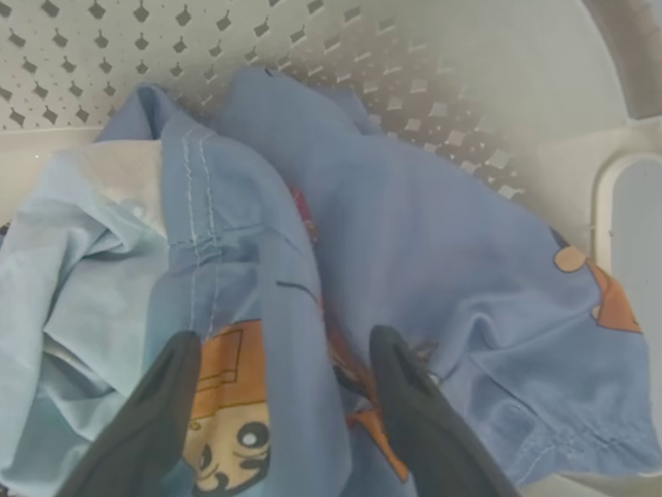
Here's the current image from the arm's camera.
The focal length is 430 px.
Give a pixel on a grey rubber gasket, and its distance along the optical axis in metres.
I'd need a view that shows the grey rubber gasket, and this one doesn't.

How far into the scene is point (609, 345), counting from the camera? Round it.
0.13 metres

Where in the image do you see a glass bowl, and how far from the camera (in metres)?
I can't find the glass bowl in this picture.

